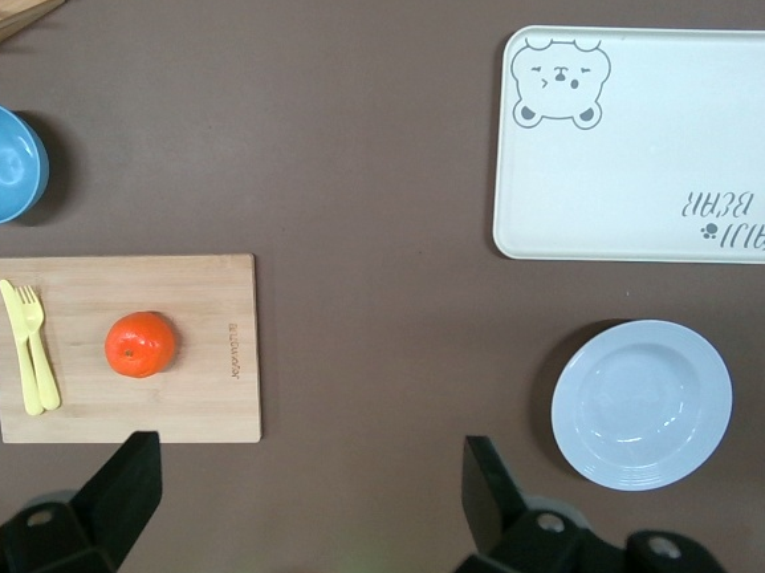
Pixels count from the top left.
What's the camera's distance to the small orange? Reply in plain English.
Answer:
Looks like 22.6 in.
Find the real distance, not the image one, between the yellow plastic fork @ x=32, y=309 and the plate @ x=642, y=397. Reply in plain English.
Answer:
I get 30.1 in.
Wider than 11 in? I mean the plate @ x=642, y=397.
Answer:
Nope.
The small orange: how wide? Reply in plain English.
Answer:
roughly 3.0 in
